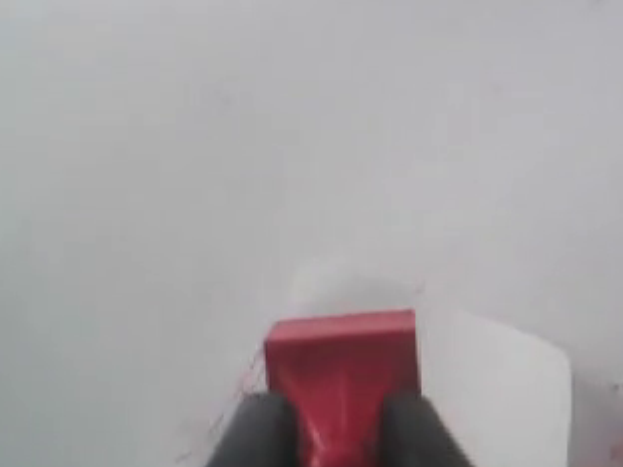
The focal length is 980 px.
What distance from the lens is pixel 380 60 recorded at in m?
0.30

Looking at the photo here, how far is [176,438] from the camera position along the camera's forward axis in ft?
1.06

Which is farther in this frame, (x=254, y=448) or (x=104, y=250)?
(x=104, y=250)

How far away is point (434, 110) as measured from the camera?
0.947 ft

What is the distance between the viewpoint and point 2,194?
405 millimetres

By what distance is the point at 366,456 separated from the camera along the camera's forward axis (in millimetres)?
105

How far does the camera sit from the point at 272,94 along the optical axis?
1.075 feet

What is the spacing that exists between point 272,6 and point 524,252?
12.9 cm

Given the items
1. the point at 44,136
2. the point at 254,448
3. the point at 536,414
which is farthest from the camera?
the point at 44,136

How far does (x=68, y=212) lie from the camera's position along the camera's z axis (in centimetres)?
38.0

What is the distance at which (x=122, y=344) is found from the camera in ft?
1.15

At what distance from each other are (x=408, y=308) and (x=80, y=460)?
14.3cm

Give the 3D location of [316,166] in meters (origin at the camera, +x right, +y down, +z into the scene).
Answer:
(0.002, -0.021, 0.312)

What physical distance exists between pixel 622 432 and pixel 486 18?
0.12 m

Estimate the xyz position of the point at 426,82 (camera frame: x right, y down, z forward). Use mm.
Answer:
(34, -45, 292)

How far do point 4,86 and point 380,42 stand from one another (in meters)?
0.19

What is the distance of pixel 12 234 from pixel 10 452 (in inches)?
3.38

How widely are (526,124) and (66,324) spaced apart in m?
0.19

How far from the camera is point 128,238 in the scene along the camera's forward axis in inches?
14.08

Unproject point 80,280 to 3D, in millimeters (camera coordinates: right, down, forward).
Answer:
(-86, 18, 369)

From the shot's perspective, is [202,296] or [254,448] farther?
[202,296]

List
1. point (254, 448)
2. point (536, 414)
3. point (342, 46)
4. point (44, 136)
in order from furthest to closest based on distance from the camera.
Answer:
point (44, 136)
point (342, 46)
point (536, 414)
point (254, 448)

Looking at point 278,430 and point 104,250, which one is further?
point 104,250
